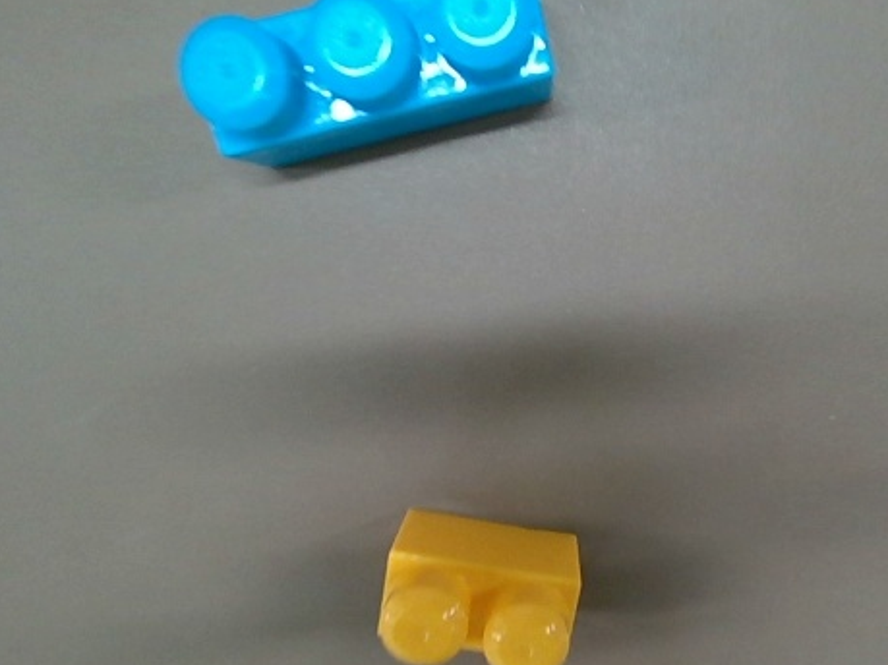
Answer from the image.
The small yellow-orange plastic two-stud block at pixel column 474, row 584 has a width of 6.1 centimetres.
